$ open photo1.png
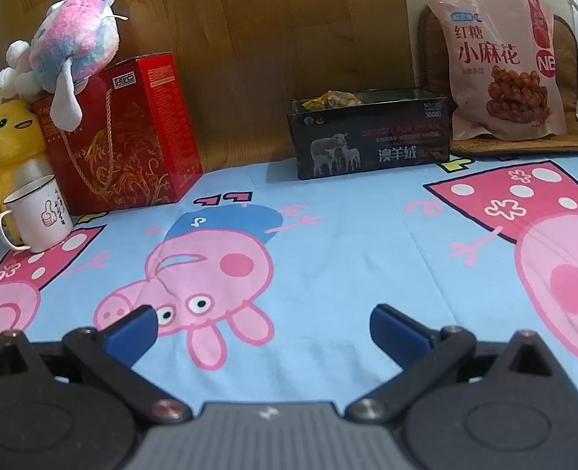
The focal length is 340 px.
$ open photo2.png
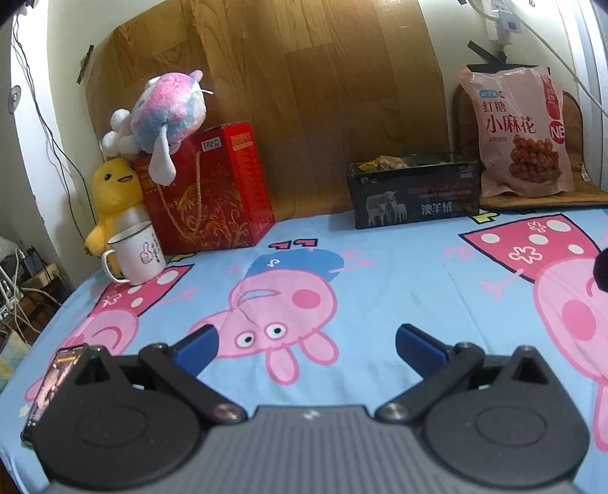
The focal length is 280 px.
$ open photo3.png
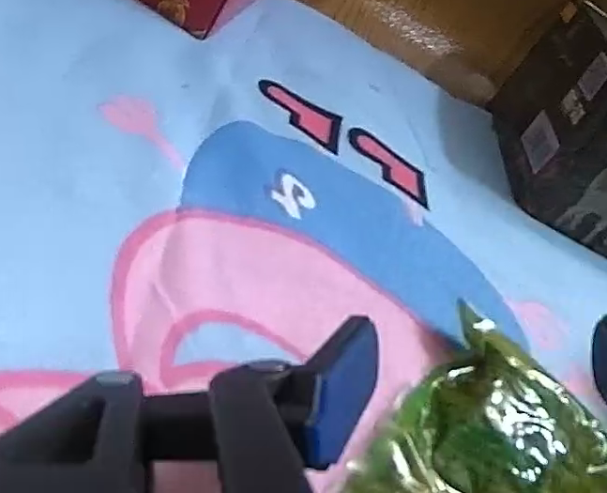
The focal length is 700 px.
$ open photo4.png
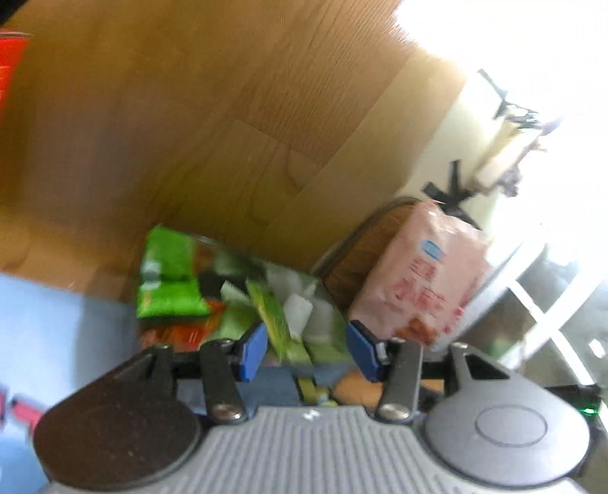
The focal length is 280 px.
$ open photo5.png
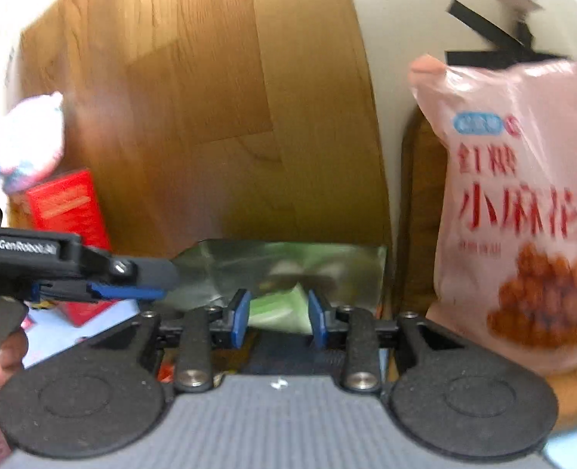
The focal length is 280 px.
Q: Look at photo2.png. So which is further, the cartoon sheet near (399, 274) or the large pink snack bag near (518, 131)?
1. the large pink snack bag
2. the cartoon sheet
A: 1. the large pink snack bag
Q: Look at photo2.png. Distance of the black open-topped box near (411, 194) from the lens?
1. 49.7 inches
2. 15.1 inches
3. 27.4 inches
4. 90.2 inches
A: 2. 15.1 inches
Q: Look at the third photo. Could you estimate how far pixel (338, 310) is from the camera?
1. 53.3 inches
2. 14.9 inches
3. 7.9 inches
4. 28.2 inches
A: 3. 7.9 inches
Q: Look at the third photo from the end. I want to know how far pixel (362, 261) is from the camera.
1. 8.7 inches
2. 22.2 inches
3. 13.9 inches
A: 1. 8.7 inches
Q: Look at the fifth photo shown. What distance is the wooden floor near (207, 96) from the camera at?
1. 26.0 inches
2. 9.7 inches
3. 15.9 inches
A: 2. 9.7 inches
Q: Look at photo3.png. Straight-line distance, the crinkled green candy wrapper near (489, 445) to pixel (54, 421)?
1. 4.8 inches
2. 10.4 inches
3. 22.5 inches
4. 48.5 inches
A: 1. 4.8 inches
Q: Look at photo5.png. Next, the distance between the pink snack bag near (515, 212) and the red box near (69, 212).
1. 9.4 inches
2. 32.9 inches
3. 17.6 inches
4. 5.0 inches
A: 3. 17.6 inches
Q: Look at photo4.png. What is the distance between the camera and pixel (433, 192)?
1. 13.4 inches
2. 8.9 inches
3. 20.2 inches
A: 1. 13.4 inches
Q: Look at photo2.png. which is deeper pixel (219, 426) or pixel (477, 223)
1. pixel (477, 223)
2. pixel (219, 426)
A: 1. pixel (477, 223)
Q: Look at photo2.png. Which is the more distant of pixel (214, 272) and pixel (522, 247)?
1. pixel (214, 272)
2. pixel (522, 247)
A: 1. pixel (214, 272)
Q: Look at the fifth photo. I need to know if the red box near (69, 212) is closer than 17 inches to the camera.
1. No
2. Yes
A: 2. Yes
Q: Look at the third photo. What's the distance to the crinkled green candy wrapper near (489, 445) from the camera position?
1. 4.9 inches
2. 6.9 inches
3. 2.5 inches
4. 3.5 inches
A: 2. 6.9 inches
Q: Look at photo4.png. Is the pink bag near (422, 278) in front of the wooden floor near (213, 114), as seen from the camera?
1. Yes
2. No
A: 2. No
